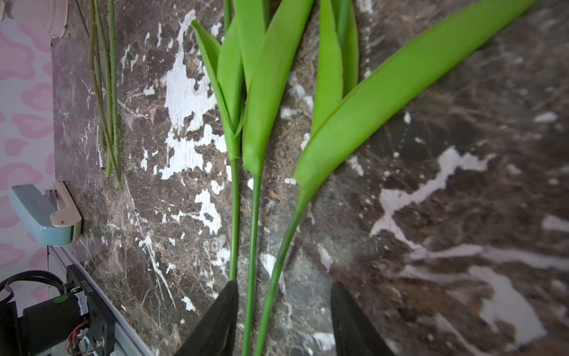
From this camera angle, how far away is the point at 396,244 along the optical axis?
92mm

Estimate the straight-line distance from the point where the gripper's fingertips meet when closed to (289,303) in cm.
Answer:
3.7

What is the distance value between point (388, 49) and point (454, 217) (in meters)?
0.074

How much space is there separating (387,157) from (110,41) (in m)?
0.343

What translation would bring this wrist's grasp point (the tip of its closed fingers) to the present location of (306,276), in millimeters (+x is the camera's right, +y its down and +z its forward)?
(14, 3, 22)

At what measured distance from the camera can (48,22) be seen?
33.8 centimetres

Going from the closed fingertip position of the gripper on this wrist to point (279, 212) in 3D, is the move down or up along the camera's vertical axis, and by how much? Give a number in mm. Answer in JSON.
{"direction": "up", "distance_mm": 31}

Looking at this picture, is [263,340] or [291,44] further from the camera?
[263,340]

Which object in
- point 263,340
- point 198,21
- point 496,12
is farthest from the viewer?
point 198,21

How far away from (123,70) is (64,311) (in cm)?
34.0

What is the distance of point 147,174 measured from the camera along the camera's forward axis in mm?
216

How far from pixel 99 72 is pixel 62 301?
0.324 m

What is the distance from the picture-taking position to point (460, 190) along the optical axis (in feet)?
0.260

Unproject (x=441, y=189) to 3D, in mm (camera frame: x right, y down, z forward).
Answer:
(66, 4, 82)

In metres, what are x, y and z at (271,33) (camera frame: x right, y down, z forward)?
(-0.006, -0.071, 0.105)

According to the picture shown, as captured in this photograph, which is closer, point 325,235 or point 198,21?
point 325,235

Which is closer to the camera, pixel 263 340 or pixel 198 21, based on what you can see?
pixel 263 340

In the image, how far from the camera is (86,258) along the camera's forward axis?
1.135ft

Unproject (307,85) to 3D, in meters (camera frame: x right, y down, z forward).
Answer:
(0.014, -0.049, 0.113)

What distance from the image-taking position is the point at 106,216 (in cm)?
28.6

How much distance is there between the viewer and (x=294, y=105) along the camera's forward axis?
4.65 inches

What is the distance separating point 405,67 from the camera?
0.075 meters

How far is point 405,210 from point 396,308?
1.72 inches

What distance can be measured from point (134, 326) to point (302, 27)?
350mm

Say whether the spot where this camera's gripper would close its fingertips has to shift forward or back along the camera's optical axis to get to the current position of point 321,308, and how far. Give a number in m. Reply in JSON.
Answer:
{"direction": "forward", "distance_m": 0.018}

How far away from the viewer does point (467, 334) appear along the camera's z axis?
0.080m

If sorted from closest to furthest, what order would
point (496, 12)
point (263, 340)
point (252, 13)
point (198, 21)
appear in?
point (496, 12)
point (252, 13)
point (263, 340)
point (198, 21)
